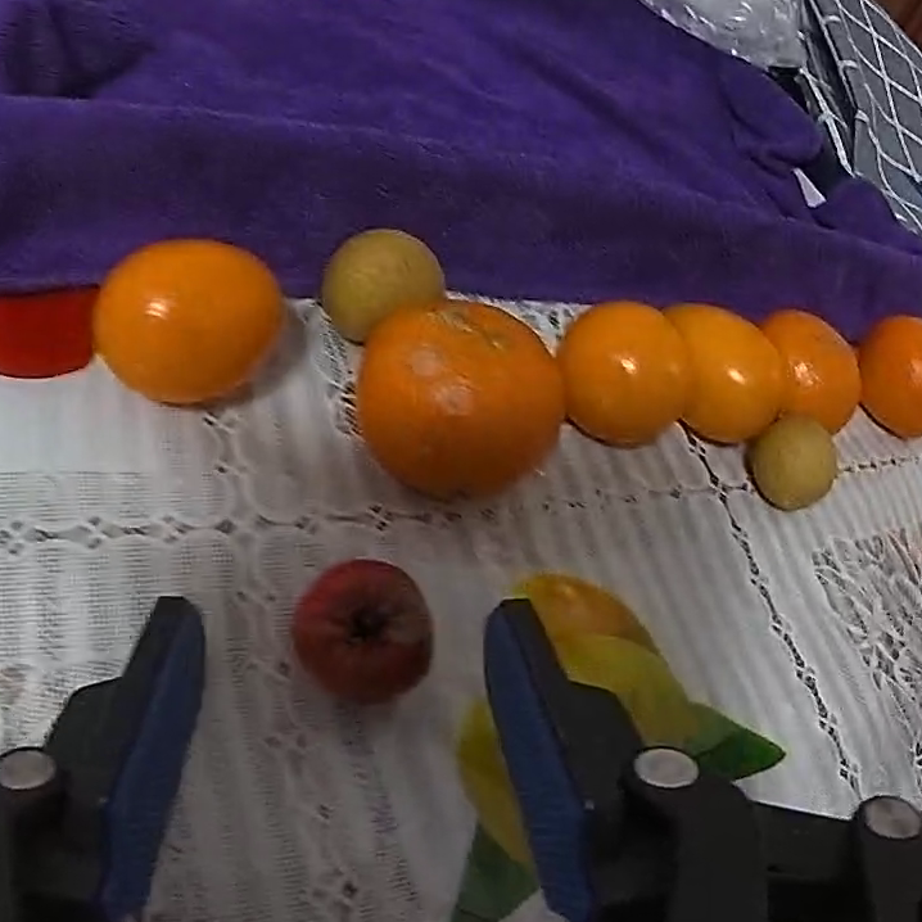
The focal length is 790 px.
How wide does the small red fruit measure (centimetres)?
About 2.3 cm.
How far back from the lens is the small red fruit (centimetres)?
About 11.8 cm.
